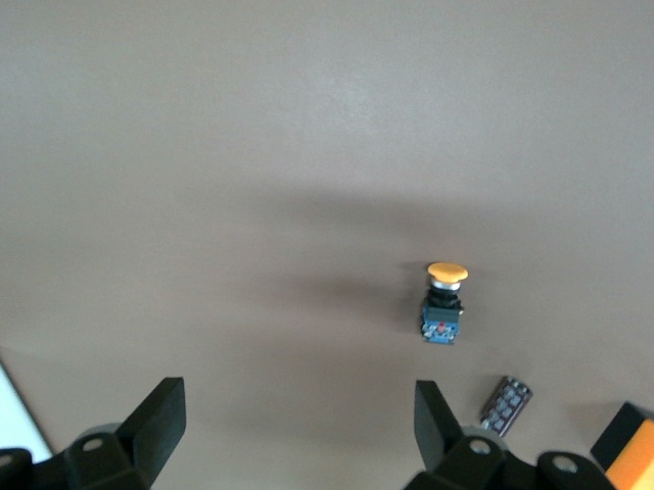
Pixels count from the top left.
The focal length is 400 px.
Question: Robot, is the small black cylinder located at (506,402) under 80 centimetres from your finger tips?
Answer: Yep.

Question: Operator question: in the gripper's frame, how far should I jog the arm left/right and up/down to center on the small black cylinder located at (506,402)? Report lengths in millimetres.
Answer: right 202, then down 136

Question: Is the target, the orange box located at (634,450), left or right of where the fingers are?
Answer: right

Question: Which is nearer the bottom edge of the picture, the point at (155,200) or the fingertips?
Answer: The fingertips.

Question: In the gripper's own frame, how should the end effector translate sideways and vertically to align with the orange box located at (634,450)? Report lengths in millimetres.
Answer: right 321, then down 173

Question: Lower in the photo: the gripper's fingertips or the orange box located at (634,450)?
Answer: The orange box located at (634,450).

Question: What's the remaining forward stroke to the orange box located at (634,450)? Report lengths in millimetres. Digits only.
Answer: 212

